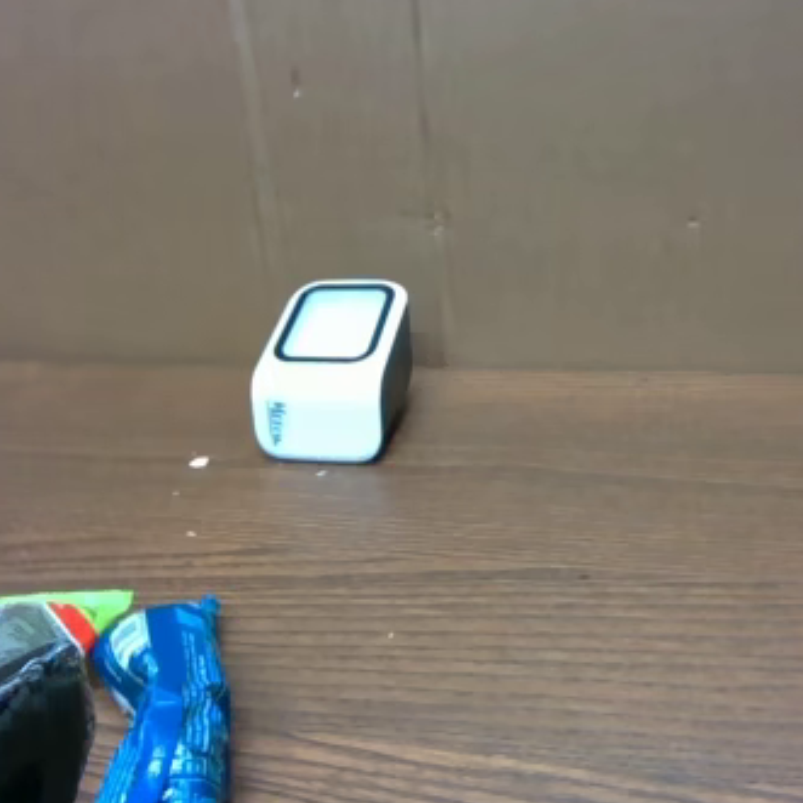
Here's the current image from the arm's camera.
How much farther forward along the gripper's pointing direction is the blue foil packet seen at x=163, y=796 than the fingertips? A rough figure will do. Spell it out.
Four inches.
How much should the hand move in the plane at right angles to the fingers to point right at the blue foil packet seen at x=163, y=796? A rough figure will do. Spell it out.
Left four inches, down six inches.
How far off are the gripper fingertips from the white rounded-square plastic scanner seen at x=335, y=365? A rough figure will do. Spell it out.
Seventeen inches.
